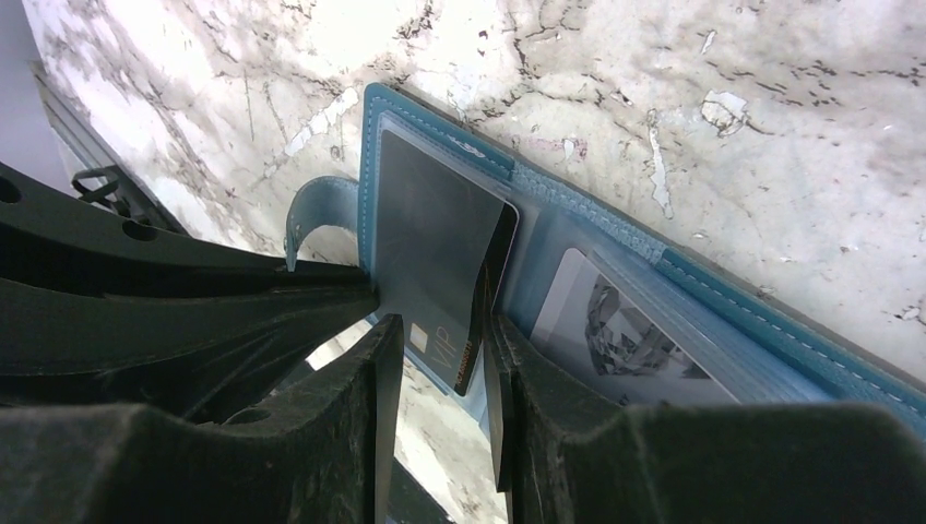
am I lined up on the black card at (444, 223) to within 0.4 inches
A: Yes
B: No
B
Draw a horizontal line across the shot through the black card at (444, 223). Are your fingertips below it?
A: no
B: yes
B
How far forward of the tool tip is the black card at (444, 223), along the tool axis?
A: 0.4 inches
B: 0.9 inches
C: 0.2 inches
B
